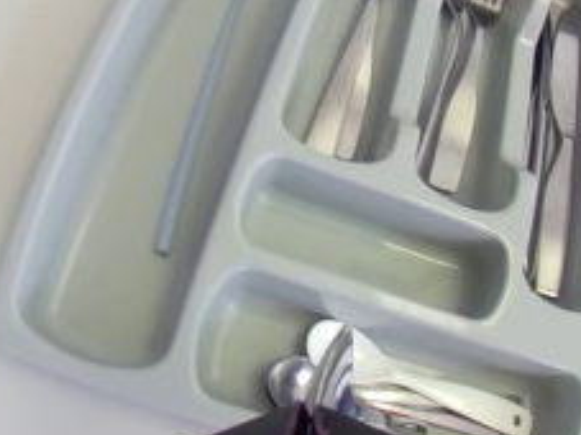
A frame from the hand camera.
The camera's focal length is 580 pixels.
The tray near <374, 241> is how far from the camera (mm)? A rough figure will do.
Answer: 283 mm
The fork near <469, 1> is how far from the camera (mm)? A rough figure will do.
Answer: 349 mm
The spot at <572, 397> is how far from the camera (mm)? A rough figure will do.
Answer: 256 mm
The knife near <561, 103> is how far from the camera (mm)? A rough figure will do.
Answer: 341 mm
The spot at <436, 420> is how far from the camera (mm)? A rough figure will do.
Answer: 268 mm
